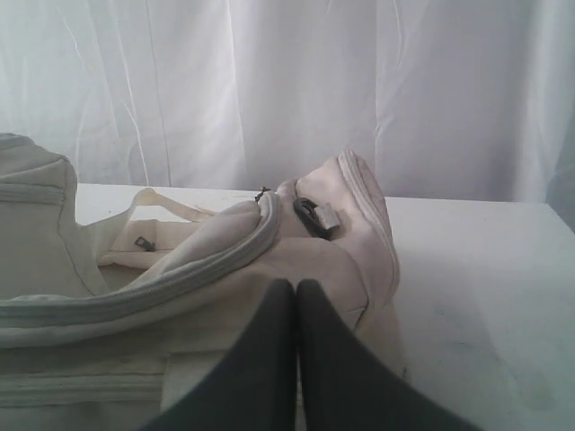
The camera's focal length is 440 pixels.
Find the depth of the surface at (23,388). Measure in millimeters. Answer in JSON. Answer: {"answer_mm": 254}
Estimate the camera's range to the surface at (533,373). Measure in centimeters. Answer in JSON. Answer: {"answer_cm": 38.4}
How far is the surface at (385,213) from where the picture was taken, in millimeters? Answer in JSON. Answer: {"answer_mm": 344}
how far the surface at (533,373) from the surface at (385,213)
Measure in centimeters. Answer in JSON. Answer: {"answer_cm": 19.8}
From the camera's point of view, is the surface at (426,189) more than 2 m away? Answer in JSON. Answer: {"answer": false}
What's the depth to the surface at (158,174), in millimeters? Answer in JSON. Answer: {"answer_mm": 905}
